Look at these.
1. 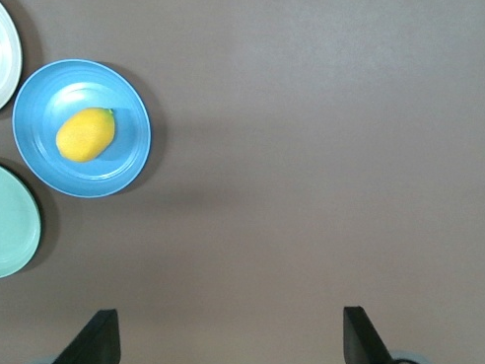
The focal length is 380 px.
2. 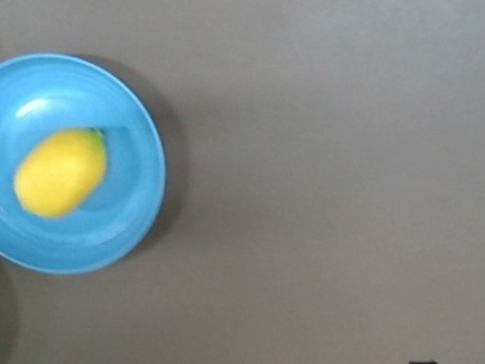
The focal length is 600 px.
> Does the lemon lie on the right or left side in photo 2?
left
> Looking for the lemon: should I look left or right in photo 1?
left
